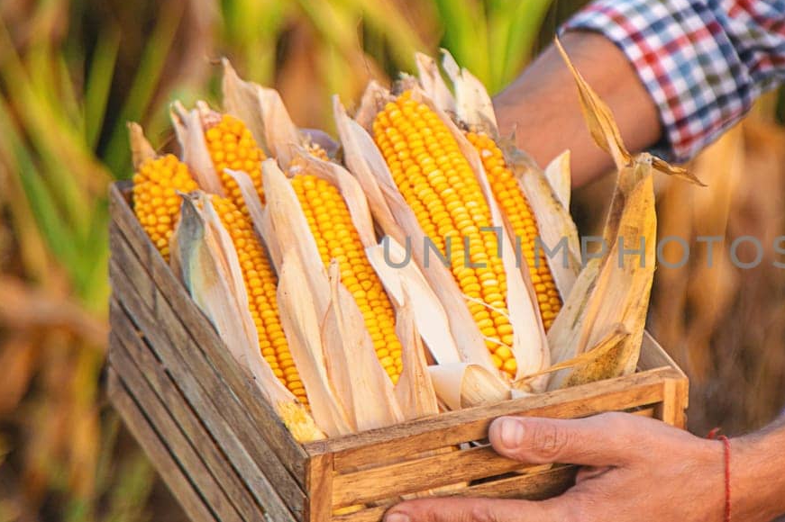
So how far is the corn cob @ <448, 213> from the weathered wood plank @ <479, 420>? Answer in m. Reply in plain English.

distance from the corn cob @ <448, 213> to the weathered wood plank @ <479, 420> is roughly 0.18 m

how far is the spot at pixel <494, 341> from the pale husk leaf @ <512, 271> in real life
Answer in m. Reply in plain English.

Straight-line distance, the pale husk leaf @ <512, 271> to the spot at pixel <494, 341>: 0.05 m.

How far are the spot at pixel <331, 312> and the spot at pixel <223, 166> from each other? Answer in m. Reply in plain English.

Going straight from the spot at pixel <331, 312> to the spot at pixel <223, 166> covers 0.21 m.

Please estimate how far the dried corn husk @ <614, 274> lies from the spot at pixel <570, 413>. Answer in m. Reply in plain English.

The distance of the dried corn husk @ <614, 274> from the spot at pixel <570, 413> is about 0.08 m.

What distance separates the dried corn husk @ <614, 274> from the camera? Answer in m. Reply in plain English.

Seen from the camera, the dried corn husk @ <614, 274> lies at a depth of 1.08 m.

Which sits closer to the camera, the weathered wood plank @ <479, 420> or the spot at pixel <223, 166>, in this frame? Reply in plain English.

Of the weathered wood plank @ <479, 420> and the spot at pixel <223, 166>, the one in front from the camera's view is the weathered wood plank @ <479, 420>.

